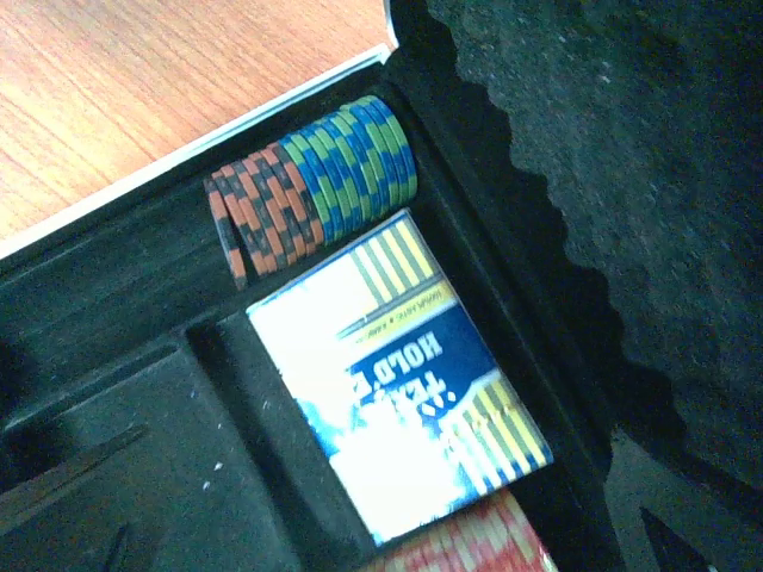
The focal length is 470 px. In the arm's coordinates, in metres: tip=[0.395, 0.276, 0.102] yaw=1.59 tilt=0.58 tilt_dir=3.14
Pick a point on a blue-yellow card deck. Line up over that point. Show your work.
Blue-yellow card deck: pixel (417, 417)
Spot straight below the gripper: (385, 412)
Error right in the picture ≈ 0.011 m
Error up in the picture ≈ -0.001 m
Picture right, in the arm's axes = (cos(yaw), sin(yaw)) = (cos(1.59), sin(1.59)) = (-0.019, 1.000)
Picture up, in the arm's axes = (-sin(yaw), cos(yaw)) = (-1.000, -0.019)
Move = error right · picture right + error up · picture up = 0.011 · (-0.019, 1.000) + (-0.001) · (-1.000, -0.019) = (0.001, 0.011) m
New position = tip + move = (0.395, 0.276) + (0.001, 0.011) = (0.396, 0.287) m
Length of the move = √(0.001² + 0.011²) = 0.011 m
Lined up before moving (within 0.02 m)? 0.011 < 0.02, so yes
